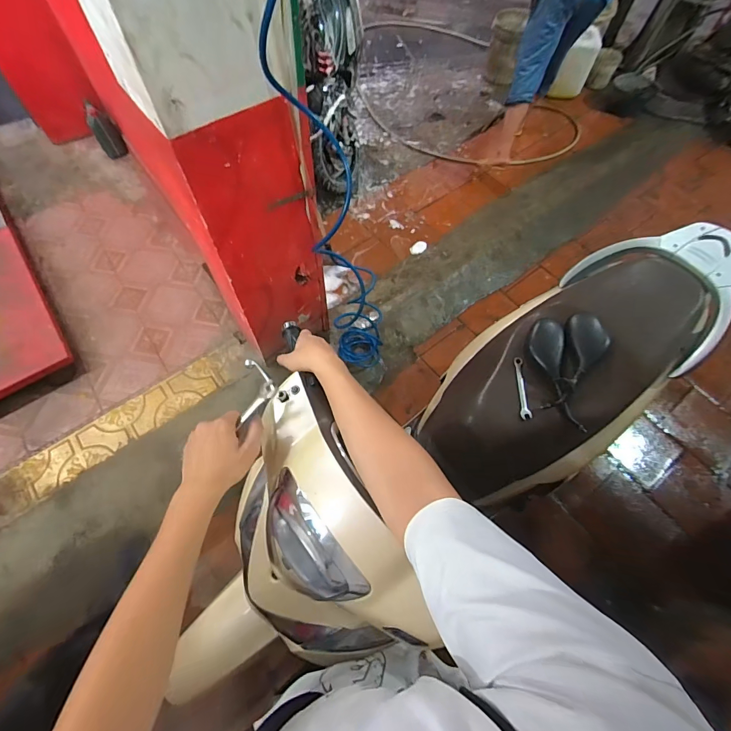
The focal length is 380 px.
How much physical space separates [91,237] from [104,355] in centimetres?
74.4

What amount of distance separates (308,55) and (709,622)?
8.385ft

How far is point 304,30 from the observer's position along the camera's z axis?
1.749 m

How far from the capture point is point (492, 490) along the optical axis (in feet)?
3.561

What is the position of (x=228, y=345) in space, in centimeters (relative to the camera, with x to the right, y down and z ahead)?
(-64.1, -9.5, 178.7)

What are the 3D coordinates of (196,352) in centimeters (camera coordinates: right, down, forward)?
(-79.0, -6.2, 177.8)

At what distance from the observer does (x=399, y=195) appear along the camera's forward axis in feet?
7.692

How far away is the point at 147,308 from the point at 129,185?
944 millimetres

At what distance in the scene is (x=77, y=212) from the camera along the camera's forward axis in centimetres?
212.8

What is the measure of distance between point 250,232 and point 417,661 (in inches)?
41.61

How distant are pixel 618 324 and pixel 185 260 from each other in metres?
1.922

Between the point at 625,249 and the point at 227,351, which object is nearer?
the point at 625,249

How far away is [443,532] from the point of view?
0.372 metres

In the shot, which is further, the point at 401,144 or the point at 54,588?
the point at 401,144

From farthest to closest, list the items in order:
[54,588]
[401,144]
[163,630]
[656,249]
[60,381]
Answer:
[401,144]
[60,381]
[54,588]
[656,249]
[163,630]

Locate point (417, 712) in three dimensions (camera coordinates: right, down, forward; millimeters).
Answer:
(38, 252, 278)

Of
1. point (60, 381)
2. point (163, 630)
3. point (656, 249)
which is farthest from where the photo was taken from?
point (60, 381)

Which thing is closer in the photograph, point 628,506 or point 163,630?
point 163,630

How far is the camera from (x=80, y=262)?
1.952 m

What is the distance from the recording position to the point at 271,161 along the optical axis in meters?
0.976

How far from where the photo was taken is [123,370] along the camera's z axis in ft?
5.620

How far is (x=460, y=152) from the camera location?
2.408 m

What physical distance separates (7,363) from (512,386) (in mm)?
1957
